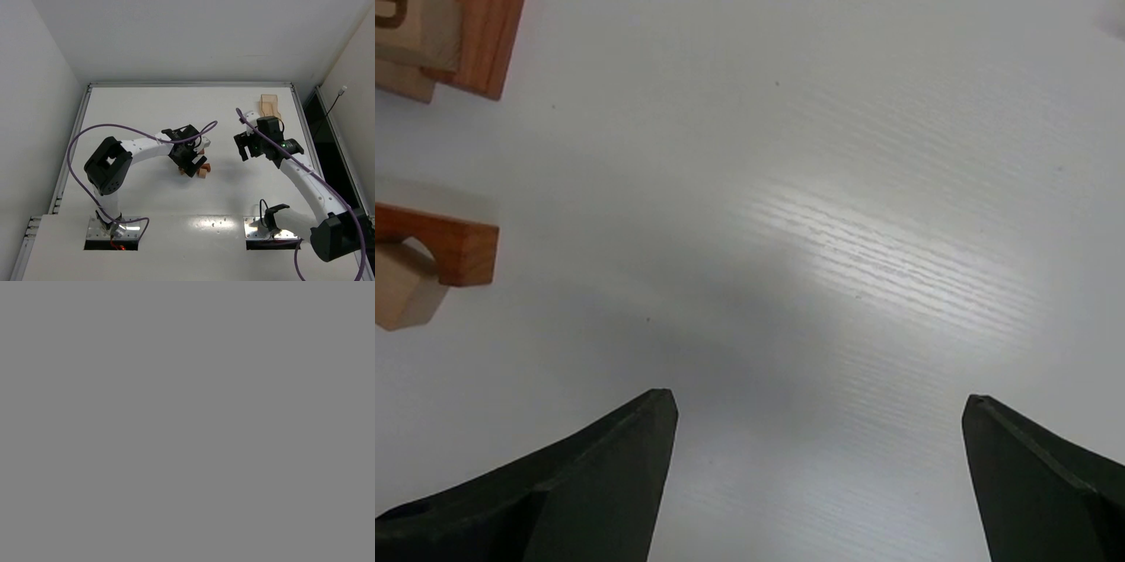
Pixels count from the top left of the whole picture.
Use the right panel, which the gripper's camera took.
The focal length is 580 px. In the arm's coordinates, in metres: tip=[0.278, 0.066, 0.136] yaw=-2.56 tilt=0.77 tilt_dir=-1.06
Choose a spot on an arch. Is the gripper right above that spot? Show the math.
Arch: pixel (422, 246)
Spot straight below the gripper: (798, 339)
Error right in the picture ≈ -0.181 m
Error up in the picture ≈ 0.049 m
Picture right, in the arm's axes = (cos(yaw), sin(yaw)) = (cos(-2.56), sin(-2.56)) = (-0.836, -0.549)
Picture up, in the arm's axes = (-sin(yaw), cos(yaw)) = (0.549, -0.836)
Move = error right · picture right + error up · picture up = -0.181 · (-0.836, -0.549) + 0.049 · (0.549, -0.836) = (0.178, 0.058) m
Goal = tip + move = (0.278, 0.066) + (0.178, 0.058) = (0.456, 0.124) m
Distance to move = √(0.178² + 0.058²) = 0.187 m
Lined up (within 0.02 m)? 0.187 ≥ 0.02, so no
